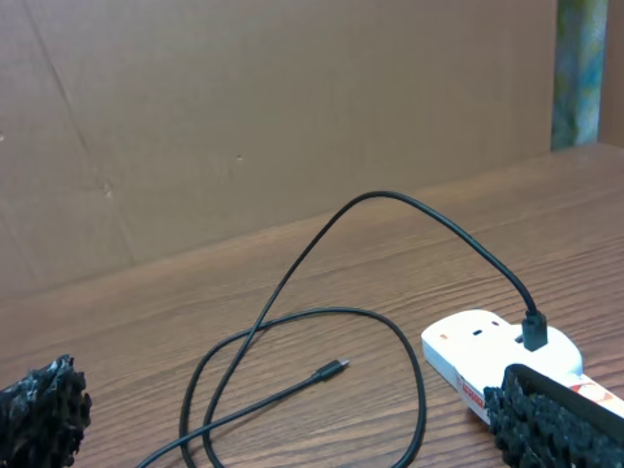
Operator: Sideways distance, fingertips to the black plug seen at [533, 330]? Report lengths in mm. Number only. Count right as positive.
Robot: 143
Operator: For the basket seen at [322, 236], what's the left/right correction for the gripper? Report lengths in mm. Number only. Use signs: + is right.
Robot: can't see any basket
